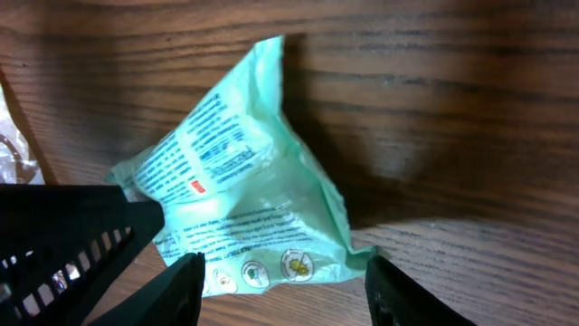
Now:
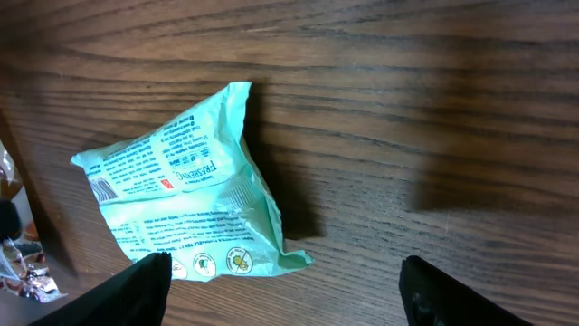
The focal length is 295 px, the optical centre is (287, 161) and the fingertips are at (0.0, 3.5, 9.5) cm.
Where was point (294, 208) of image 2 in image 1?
[354, 182]
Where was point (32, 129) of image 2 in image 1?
[43, 104]
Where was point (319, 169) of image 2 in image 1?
[388, 131]
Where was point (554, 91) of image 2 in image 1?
out of view
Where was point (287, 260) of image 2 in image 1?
[357, 259]
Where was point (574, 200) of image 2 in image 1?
out of view
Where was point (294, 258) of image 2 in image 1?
[366, 256]
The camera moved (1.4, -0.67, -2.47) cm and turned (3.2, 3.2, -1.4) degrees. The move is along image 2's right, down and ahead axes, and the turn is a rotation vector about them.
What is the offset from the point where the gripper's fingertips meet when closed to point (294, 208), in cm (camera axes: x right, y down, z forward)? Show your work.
Match in image 1: (354, 182)
Lens distortion: small
Corrected for the turn = (354, 182) rotated by (-3.2, -3.2, 1.4) degrees = (336, 200)
Shift in x = 336 - 294 = 42 px
Pixels from centre = 336 - 287 = 49 px
Depth = (focal length × move right - pixels from centre × move ahead) / shift = (295 × 1.4 - 49 × (-2.47)) / 42 = (413 - (-121.03)) / 42 = 534.03 / 42 = 12.7 cm
Right of the camera = (x - centre x) × depth / focal length = (294 - 287) × 12.7 / 295 = 0.3 cm
Down from the camera = (y - centre y) × depth / focal length = (208 - 161) × 12.7 / 295 = 2.0 cm
From the fingertips = (right, down, depth) - fingertips = (0.3, 2.0, 12.7) - (0.0, 3.5, 9.5) = (0.3, -1.5, 3.2) cm
Between the fingers? no
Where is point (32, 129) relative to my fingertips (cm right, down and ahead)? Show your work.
Match in image 1: (43, 104)
Lens distortion: small
Corrected for the turn = (43, 104) rotated by (-3.2, -3.2, 1.4) degrees = (18, 112)
Shift in y = 112 - 129 = -17 px
Pixels from centre = 112 - 161 = -49 px
Depth = (focal length × move down - pixels from centre × move ahead) / shift = (295 × (-0.67) - (-49) × (-2.47)) / (-17) = (-197.65 - 121.03) / (-17) = -318.68 / (-17) = 18.7 cm
Right of the camera ≈ -16.4 cm
Down from the camera ≈ -2.1 cm
From the fingertips = (right, down, depth) - fingertips = (-16.4, -2.1, 18.7) - (0.0, 3.5, 9.5) = (-16.4, -5.6, 9.2) cm
Between the fingers? no
